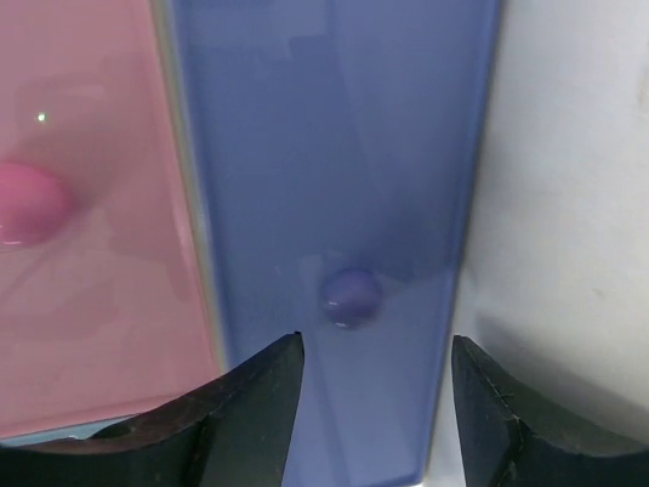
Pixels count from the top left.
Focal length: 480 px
(1) What is the projected distance from the fingertips to the blue drawer at pixel (332, 108) along the approach direction? Measure in centimetres.
Solution: 2.5
(2) Find the left/right offset of the pink drawer at pixel (101, 327) relative to the tips of the gripper. Measure in centimetres.
Solution: left 7.6
(3) left/right distance from the fingertips to the blue drawer at pixel (332, 108)
Measure in centimetres.
Solution: left 0.9
(4) Tell me the distance from the viewpoint to the pink drawer at pixel (101, 327). Measure in centimetres.
Solution: 13.2
